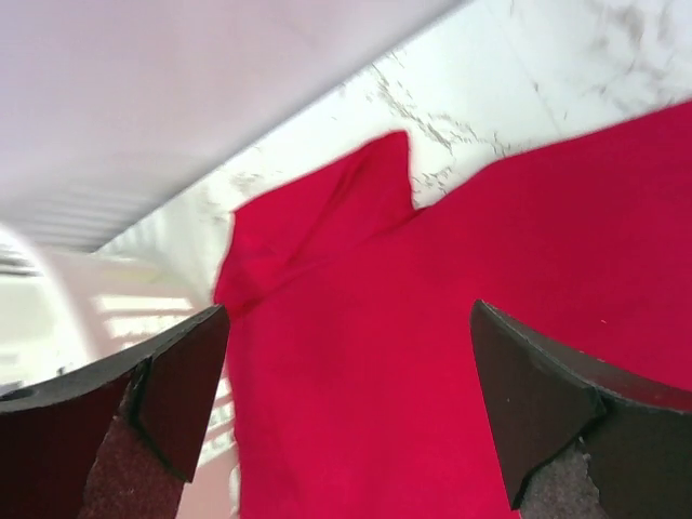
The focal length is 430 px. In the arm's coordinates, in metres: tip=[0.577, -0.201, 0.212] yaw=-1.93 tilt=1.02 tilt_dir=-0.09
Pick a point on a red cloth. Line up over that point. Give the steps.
Red cloth: at (349, 289)
Spot straight below the gripper: (451, 303)
Error right in the image: about -0.084 m
Error up in the image: about 0.012 m
Image right, in the arm's axes = (cos(yaw), sin(yaw)) = (cos(-1.93), sin(-1.93)) = (-0.352, -0.936)
Image up, in the arm's axes = (-sin(yaw), cos(yaw)) = (0.936, -0.352)
Move = error right * image right + error up * image up = -0.084 * (-0.352, -0.936) + 0.012 * (0.936, -0.352) = (0.041, 0.074) m
New position = tip + move = (0.577, -0.201) + (0.041, 0.074) = (0.618, -0.127) m
Distance to move = sqrt(0.041^2 + 0.074^2) = 0.085 m
Lined up already (within 0.02 m)? 0.085 >= 0.02, so no
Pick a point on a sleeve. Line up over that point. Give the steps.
Sleeve: at (306, 222)
Spot straight below the gripper: (451, 303)
Error right in the image: about -0.123 m
Error up in the image: about 0.072 m
Image right, in the arm's axes = (cos(yaw), sin(yaw)) = (cos(-1.93), sin(-1.93)) = (-0.352, -0.936)
Image up, in the arm's axes = (-sin(yaw), cos(yaw)) = (0.936, -0.352)
Move = error right * image right + error up * image up = -0.123 * (-0.352, -0.936) + 0.072 * (0.936, -0.352) = (0.111, 0.090) m
New position = tip + move = (0.577, -0.201) + (0.111, 0.090) = (0.688, -0.111) m
Distance to move = sqrt(0.111^2 + 0.090^2) = 0.143 m
Lined up already (within 0.02 m)? 0.143 >= 0.02, so no
